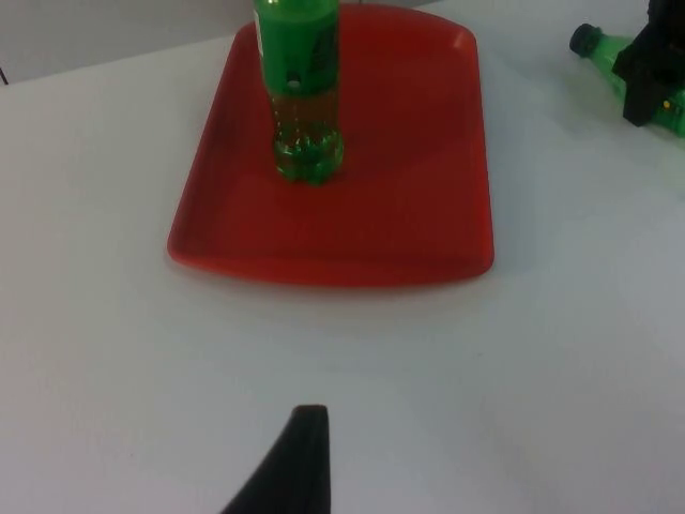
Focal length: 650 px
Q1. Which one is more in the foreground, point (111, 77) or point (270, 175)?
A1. point (270, 175)

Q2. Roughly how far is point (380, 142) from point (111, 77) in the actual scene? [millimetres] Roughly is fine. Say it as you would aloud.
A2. two hundred ninety-five millimetres

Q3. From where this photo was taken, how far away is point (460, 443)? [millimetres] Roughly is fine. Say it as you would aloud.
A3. four hundred nineteen millimetres

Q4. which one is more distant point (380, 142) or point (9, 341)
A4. point (380, 142)

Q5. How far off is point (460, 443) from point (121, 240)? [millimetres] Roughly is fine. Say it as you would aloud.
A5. three hundred eleven millimetres

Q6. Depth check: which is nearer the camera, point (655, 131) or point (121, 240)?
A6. point (121, 240)

